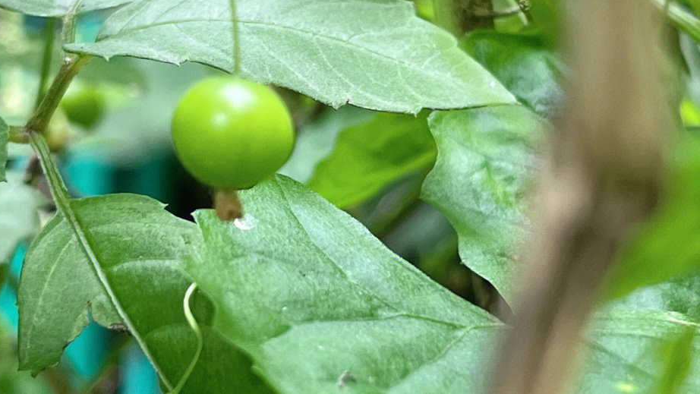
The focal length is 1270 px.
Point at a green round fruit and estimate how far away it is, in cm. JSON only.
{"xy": [231, 131], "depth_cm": 12.5}
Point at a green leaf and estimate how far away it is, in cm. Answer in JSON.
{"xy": [304, 39], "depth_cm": 14.5}
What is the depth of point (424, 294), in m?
0.132
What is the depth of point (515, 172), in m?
0.147
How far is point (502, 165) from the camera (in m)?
0.148
